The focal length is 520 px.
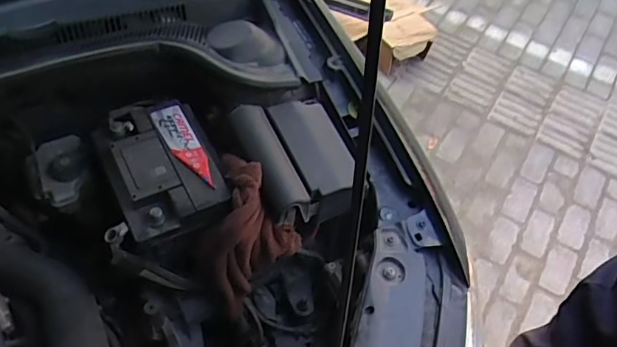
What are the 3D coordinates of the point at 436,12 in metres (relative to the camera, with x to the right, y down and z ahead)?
(0.532, -0.667, 2.144)

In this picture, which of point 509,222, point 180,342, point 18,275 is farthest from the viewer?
point 509,222

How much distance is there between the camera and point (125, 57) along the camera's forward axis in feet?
2.749

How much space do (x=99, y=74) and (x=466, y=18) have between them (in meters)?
1.799

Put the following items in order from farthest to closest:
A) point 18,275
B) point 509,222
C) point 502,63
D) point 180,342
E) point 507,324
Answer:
point 502,63, point 509,222, point 507,324, point 180,342, point 18,275

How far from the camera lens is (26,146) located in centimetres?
92.1

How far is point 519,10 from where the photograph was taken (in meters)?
2.359

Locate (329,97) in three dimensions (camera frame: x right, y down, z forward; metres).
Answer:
(0.039, -0.142, 0.962)

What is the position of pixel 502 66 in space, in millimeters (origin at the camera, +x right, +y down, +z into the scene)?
(811, -448, 2151)

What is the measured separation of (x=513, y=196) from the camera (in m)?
1.815

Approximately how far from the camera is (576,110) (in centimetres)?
205.1

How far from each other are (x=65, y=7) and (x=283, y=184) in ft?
1.538

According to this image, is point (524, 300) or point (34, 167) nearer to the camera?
point (34, 167)

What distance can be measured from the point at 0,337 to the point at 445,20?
1.981 meters

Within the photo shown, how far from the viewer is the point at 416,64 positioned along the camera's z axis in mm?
2033

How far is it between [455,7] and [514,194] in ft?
2.995

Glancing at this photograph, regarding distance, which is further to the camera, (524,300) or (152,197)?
(524,300)

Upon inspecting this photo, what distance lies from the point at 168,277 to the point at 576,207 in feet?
4.988

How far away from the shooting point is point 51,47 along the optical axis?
0.834 metres

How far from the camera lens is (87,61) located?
0.834 m

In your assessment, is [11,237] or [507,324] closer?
[11,237]

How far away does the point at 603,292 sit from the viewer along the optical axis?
439 mm

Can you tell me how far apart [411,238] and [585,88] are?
1.684 meters
